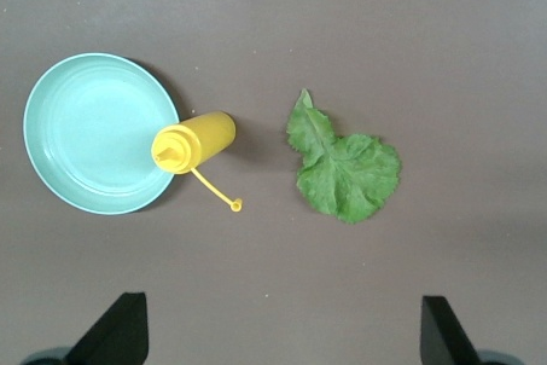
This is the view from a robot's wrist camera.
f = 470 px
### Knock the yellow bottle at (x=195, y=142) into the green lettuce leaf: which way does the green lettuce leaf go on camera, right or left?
Right

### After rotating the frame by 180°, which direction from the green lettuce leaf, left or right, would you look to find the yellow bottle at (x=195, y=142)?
Right

